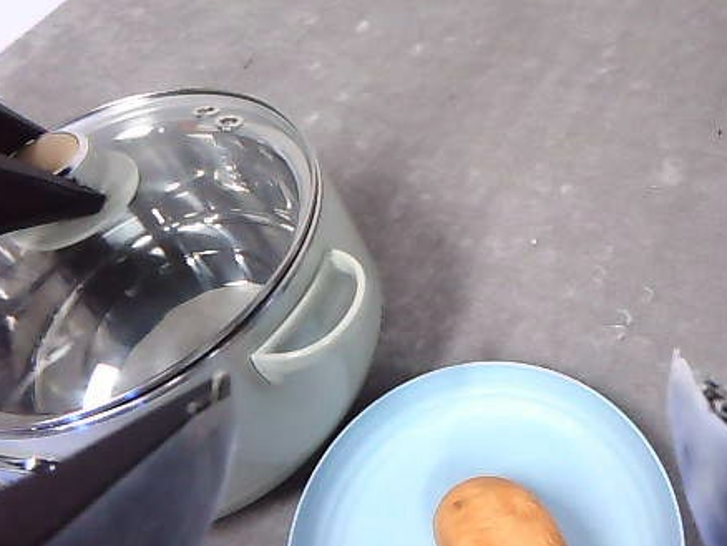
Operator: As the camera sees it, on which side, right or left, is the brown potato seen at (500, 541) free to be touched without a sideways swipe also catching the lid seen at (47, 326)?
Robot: right
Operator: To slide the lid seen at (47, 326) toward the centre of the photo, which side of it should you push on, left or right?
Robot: left
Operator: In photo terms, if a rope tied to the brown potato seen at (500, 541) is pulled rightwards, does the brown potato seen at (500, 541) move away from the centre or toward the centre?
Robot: away from the centre
